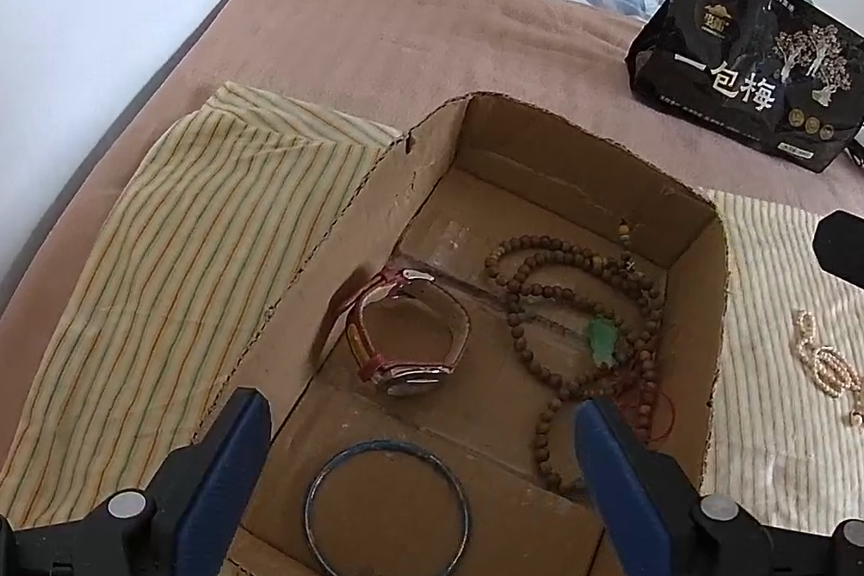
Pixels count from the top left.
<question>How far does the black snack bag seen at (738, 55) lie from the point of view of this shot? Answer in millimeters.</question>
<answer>371 mm</answer>
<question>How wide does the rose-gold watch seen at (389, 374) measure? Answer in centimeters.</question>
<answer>5.6 cm</answer>
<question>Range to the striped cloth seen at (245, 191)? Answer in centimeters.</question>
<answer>29.9 cm</answer>
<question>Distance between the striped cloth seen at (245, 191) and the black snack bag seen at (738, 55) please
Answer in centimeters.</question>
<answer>40.7 cm</answer>
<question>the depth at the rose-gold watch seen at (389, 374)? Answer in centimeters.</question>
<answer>22.7 cm</answer>
